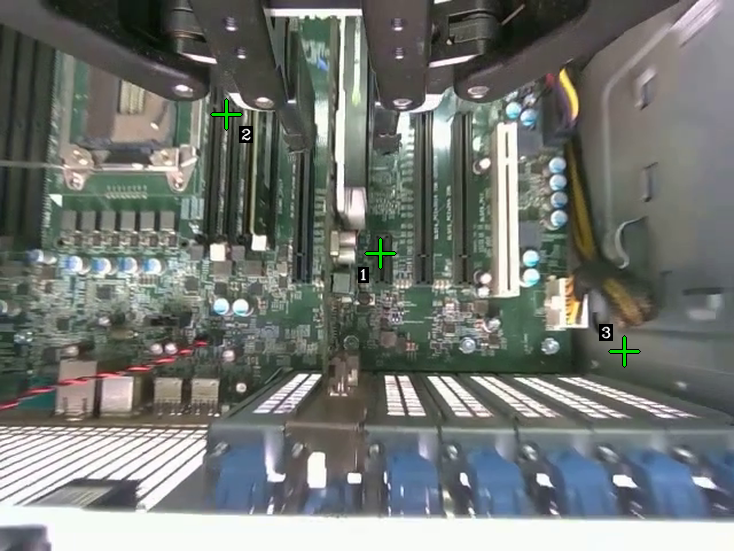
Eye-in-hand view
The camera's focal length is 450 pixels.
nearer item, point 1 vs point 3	Point 3.
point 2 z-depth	23.8 cm.
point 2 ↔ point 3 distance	22.3 cm.
